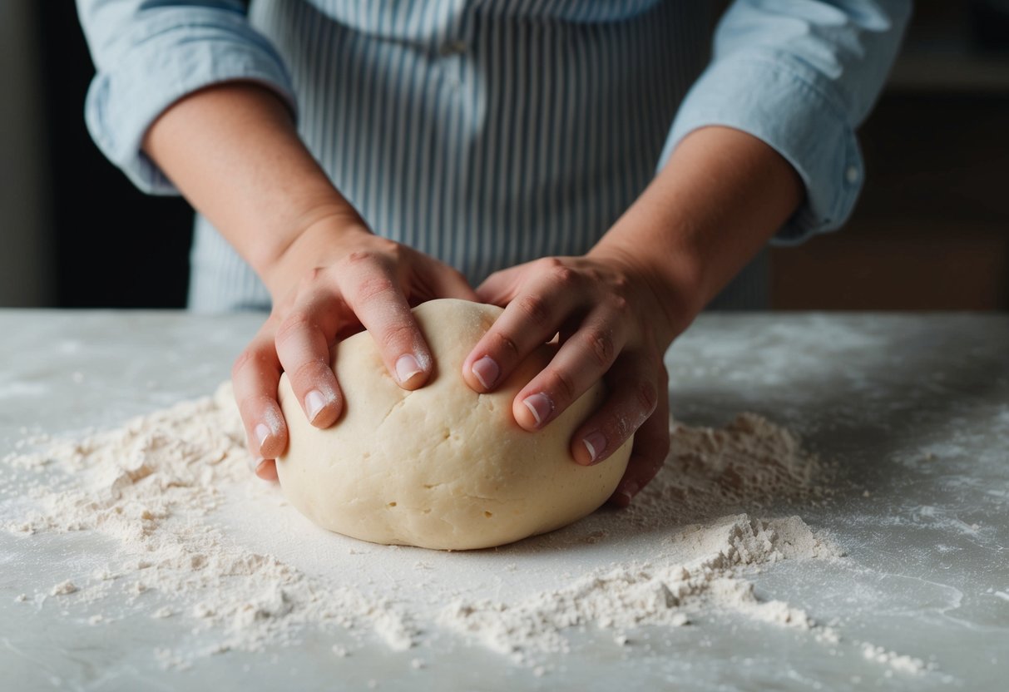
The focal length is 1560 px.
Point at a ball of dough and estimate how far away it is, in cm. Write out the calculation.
Pixel: (440, 448)
Edge pixels: (292, 439), (625, 463)
Apparent size = sqrt((625 - 292)^2 + (463 - 439)^2) = 334 px
Physical size ≈ 21.5 cm
Distance = focal length * physical size / apparent size = 1560 * 21.5 / 334 = 100.4 cm
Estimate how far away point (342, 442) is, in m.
1.009
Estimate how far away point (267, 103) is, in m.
1.274
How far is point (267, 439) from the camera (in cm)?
102.8
